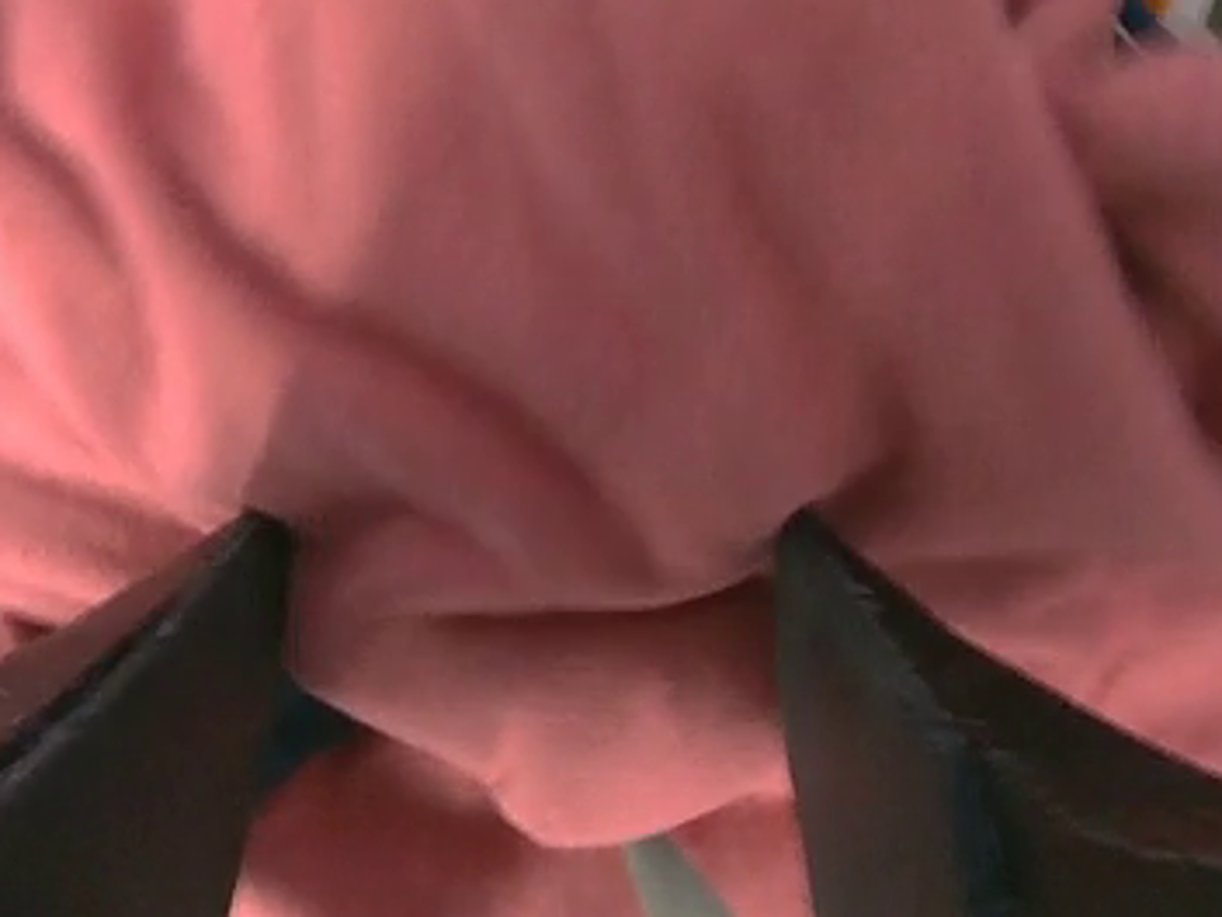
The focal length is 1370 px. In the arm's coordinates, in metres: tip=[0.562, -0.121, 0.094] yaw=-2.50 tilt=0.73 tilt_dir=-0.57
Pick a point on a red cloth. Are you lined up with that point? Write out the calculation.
Red cloth: at (102, 50)
Going straight down, the gripper lands at: (524, 551)
Error right in the picture ≈ -0.036 m
Error up in the picture ≈ 0.053 m
Picture right, in the arm's axes = (cos(yaw), sin(yaw)) = (cos(-2.50), sin(-2.50)) = (-0.801, -0.598)
Picture up, in the arm's axes = (-sin(yaw), cos(yaw)) = (0.598, -0.801)
Move = error right × picture right + error up × picture up = -0.036 × (-0.801, -0.598) + 0.053 × (0.598, -0.801) = (0.061, -0.021) m
New position = tip + move = (0.562, -0.121) + (0.061, -0.021) = (0.623, -0.142) m
Length of the move = √(0.061² + (-0.021)²) = 0.065 m
Lined up (within 0.02 m)? 0.065 ≥ 0.02, so no
